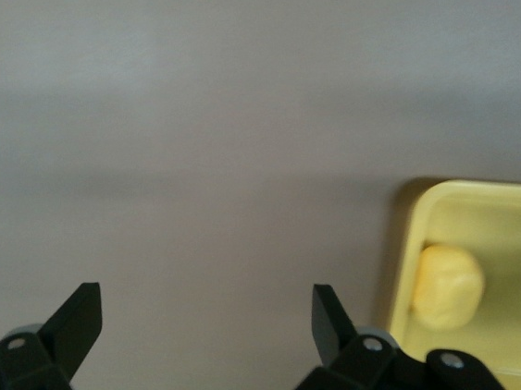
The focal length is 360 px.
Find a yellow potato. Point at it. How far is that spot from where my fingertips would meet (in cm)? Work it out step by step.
Where the fingertips would meet: at (207, 307), depth ≈ 16.4 cm
Yellow potato: at (450, 276), depth ≈ 36.0 cm
Ahead = object depth − fingertip depth = 36.0 − 16.4 = 19.6 cm
Right of the fingertips ≈ 23.4 cm
Down from the fingertips ≈ 4.4 cm
Distance = √(ahead² + right² + down²) = √(19.6² + 23.4² + 4.4²) = 30.8 cm
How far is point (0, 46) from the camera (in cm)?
40.4
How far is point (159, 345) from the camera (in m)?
0.476
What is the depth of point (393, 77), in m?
0.355
